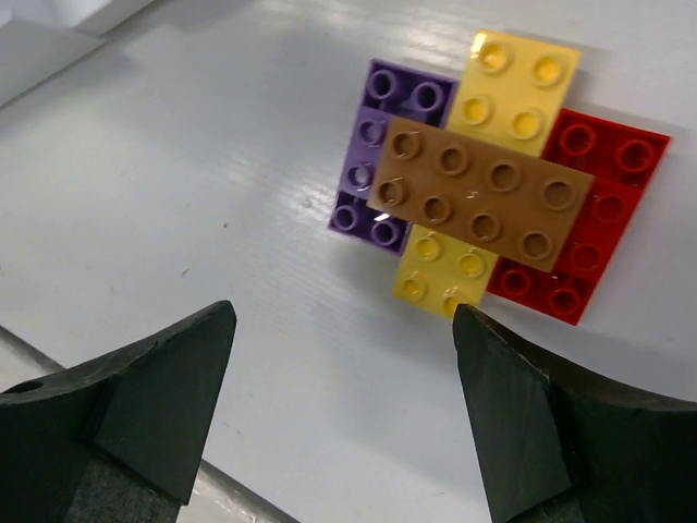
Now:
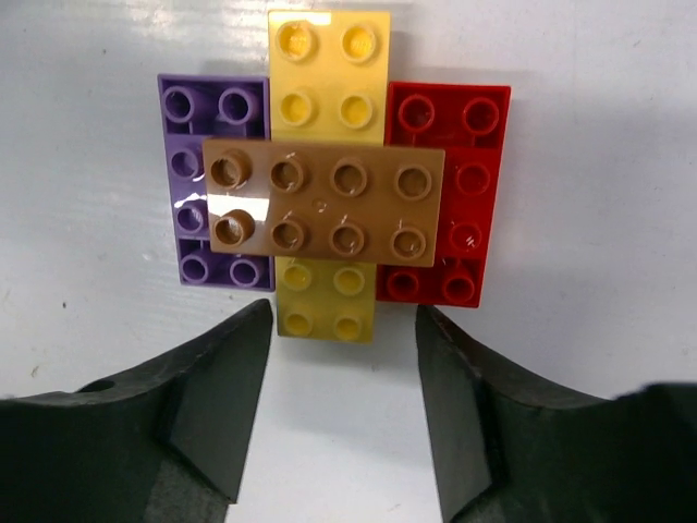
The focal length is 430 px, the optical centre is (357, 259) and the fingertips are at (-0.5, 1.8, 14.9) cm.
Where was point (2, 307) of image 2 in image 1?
[180, 215]
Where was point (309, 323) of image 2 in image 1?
[421, 291]
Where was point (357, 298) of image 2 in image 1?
[471, 282]
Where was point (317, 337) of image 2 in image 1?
[423, 306]
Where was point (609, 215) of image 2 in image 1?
out of view
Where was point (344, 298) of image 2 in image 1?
[459, 279]
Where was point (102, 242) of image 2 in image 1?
[273, 182]
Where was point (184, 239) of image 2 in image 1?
[345, 192]
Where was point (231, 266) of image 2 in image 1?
[375, 224]
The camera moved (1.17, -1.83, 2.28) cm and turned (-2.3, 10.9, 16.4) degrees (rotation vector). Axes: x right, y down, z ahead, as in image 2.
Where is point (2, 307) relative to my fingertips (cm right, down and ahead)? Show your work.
In image 1: (180, 215)
Lens distortion: small
With the camera's turn undone = (180, 215) rotated by (2.3, -10.9, -16.4) degrees = (67, 262)
Shift in x = 67 - 2 = 65 px
Pixels from centre = 67 - 357 = -290 px
Depth = (focal length × move right - pixels from centre × move ahead) / shift = (430 × 1.17 - (-290) × 2.28) / 65 = (503.1 - (-661.2)) / 65 = 1164.3 / 65 = 17.9 cm
Right of the camera ≈ -15.0 cm
Down from the camera ≈ 2.0 cm
Offset = (right, down, depth) - fingertips = (-15.0, 2.0, 17.9) - (-0.5, 1.8, 14.9) = (-14.5, 0.2, 3.0) cm
Would the fingertips close on that exact spot? no
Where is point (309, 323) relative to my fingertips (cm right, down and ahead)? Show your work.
In image 1: (421, 291)
Lens distortion: small
With the camera's turn undone = (421, 291) rotated by (2.3, -10.9, -16.4) degrees = (344, 266)
Shift in y = 266 - 323 = -57 px
Pixels from centre = 266 - 259 = 7 px
Depth = (focal length × move down - pixels from centre × move ahead) / shift = (430 × (-1.83) - 7 × 2.28) / (-57) = (-786.9 - 15.96) / (-57) = -802.86 / (-57) = 14.1 cm
Right of the camera = (x - centre x) × depth / focal length = (309 - 357) × 14.1 / 430 = -1.6 cm
Down from the camera = (y - centre y) × depth / focal length = (323 - 259) × 14.1 / 430 = 2.1 cm
Offset = (right, down, depth) - fingertips = (-1.6, 2.1, 14.1) - (-0.5, 1.8, 14.9) = (-1.1, 0.3, -0.8) cm
Would the fingertips close on that exact spot? yes
